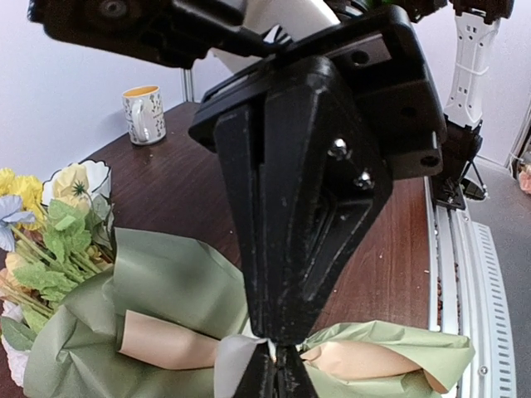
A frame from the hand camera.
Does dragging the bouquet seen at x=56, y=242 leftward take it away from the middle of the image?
yes

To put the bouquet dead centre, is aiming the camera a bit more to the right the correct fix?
no

